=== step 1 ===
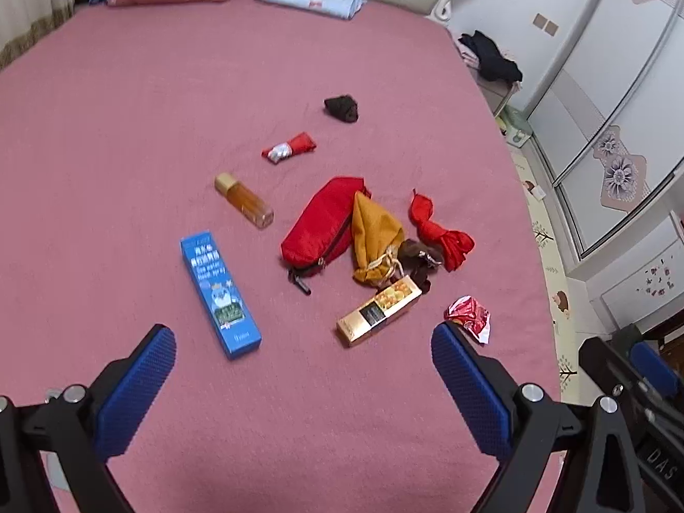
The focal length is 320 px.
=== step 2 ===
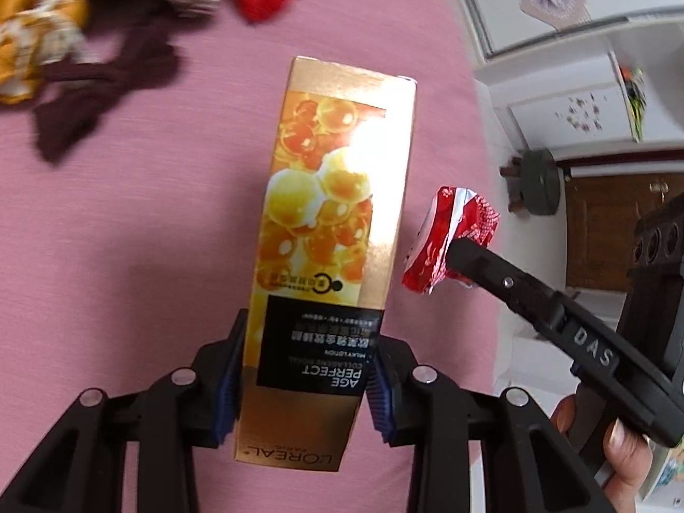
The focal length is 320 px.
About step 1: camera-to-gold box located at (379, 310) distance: 42 centimeters
